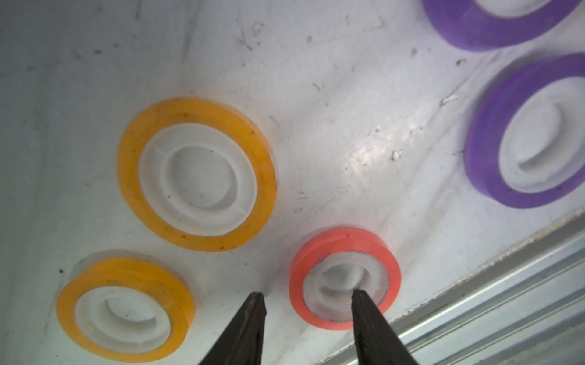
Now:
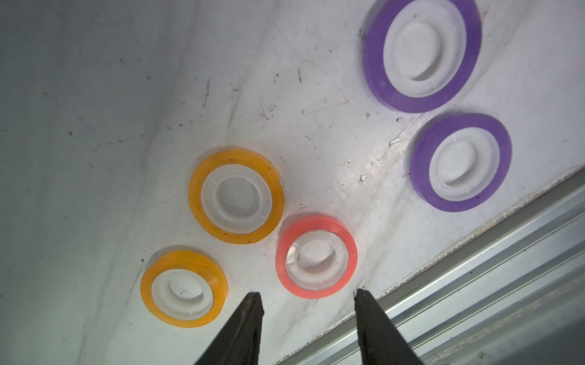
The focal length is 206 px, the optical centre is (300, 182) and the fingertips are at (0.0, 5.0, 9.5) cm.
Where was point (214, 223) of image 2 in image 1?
[164, 221]
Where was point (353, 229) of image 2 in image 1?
[374, 229]
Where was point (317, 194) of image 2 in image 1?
[325, 179]
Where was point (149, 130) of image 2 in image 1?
[41, 59]
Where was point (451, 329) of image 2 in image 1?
[482, 351]
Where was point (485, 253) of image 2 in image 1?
[541, 262]
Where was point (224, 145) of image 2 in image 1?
[177, 92]
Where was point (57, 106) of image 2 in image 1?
out of view
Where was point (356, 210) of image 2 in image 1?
[381, 202]
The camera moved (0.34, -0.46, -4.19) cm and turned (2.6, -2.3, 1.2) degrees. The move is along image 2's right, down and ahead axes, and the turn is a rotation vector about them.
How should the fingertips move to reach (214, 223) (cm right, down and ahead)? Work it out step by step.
Match in image 1: (164, 221)
Lens distortion: small
Corrected for the turn = (164, 221) rotated by (-2.6, 2.3, -1.2) degrees = (175, 232)
Shift in x = 175 - 214 = -39 px
Pixels from centre = 175 - 300 = -125 px
Depth = (focal length × move right - pixels from centre × move ahead) / shift = (206 × 0.34 - (-125) × (-4.19)) / (-39) = (70.04 - 523.75) / (-39) = -453.71 / (-39) = 11.6 cm
Right of the camera = (x - centre x) × depth / focal length = (214 - 300) × 11.6 / 206 = -4.8 cm
Down from the camera = (y - centre y) × depth / focal length = (223 - 182) × 11.6 / 206 = 2.3 cm
From the fingertips = (right, down, depth) - fingertips = (-4.8, 2.3, 11.6) - (0.0, 5.0, 9.5) = (-4.8, -2.7, 2.1) cm
Would the fingertips close on that exact spot? no
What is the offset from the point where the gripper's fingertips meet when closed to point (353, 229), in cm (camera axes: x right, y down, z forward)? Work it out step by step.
Match in image 1: (374, 229)
Lens distortion: small
Corrected for the turn = (374, 229) rotated by (-2.6, 2.3, -1.2) degrees = (385, 238)
Shift in x = 385 - 353 = 32 px
Pixels from centre = 385 - 300 = 85 px
Depth = (focal length × move right - pixels from centre × move ahead) / shift = (206 × 0.34 - 85 × (-4.19)) / 32 = (70.04 - (-356.15)) / 32 = 426.19 / 32 = 13.3 cm
Right of the camera ≈ 3.4 cm
Down from the camera ≈ 2.8 cm
From the fingertips = (right, down, depth) - fingertips = (3.4, 2.8, 13.3) - (0.0, 5.0, 9.5) = (3.4, -2.2, 3.8) cm
Would the fingertips close on that exact spot? no
